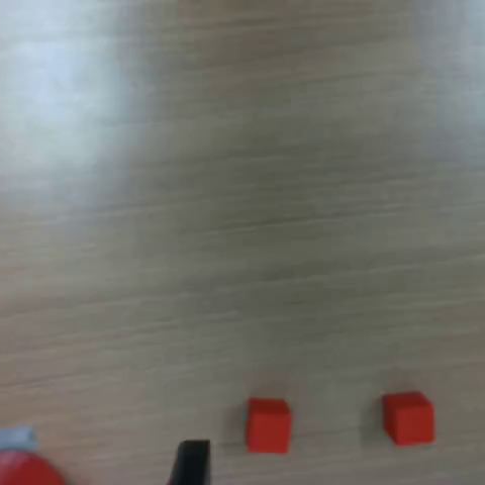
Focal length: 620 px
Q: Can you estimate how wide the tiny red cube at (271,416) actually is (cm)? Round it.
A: 3 cm.
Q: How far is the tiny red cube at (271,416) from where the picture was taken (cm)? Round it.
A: 39 cm.
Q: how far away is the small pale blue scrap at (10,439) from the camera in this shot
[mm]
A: 395 mm.
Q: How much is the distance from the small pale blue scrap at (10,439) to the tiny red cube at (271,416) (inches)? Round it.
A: 7 in.
